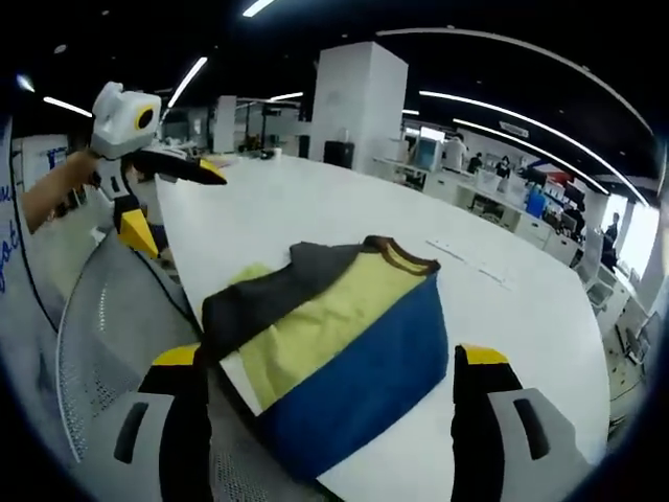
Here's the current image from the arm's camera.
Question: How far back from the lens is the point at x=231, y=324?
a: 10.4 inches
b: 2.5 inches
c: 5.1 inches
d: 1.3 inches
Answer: a

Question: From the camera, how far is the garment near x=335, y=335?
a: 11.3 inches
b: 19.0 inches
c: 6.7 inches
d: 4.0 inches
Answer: a

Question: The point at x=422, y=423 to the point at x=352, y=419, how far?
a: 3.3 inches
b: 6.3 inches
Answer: a

